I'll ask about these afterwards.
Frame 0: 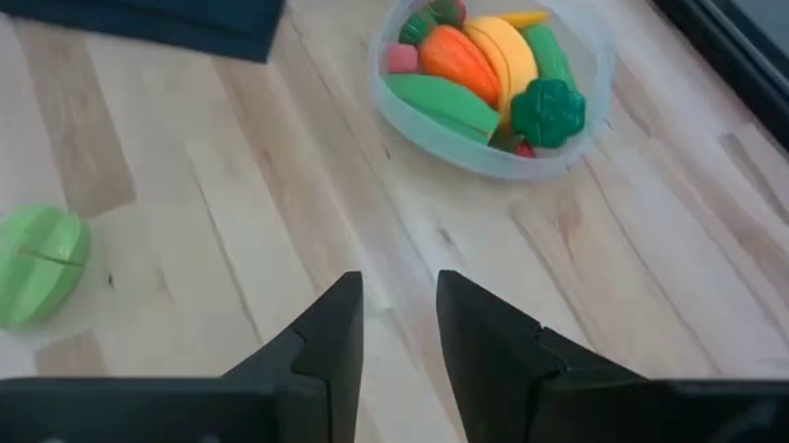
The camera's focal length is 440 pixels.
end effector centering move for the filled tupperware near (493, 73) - Right by 9.0 cm / up by 3.9 cm.
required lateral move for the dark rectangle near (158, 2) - Left.
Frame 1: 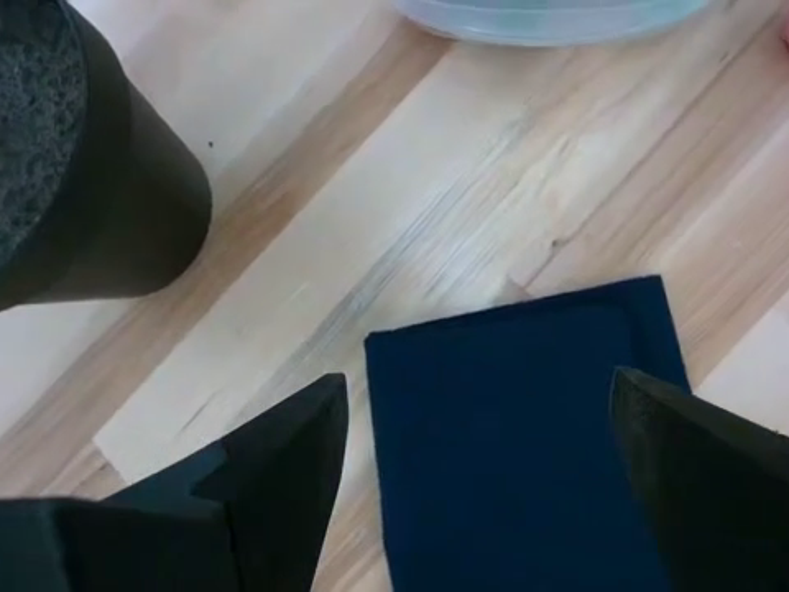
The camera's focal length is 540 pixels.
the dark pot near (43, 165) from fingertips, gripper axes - Left by 13.5 cm / up by 3.8 cm / forward by 8.0 cm.
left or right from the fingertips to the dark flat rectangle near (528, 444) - Right.
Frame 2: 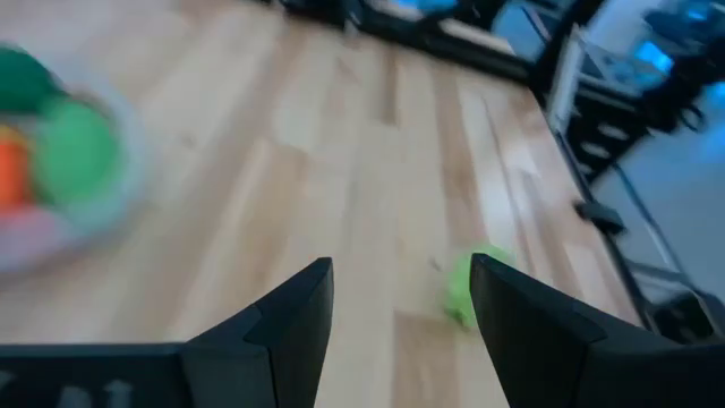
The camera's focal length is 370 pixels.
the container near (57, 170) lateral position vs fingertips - Left by 19.0 cm.
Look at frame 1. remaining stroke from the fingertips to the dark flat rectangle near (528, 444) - 7.9 cm.
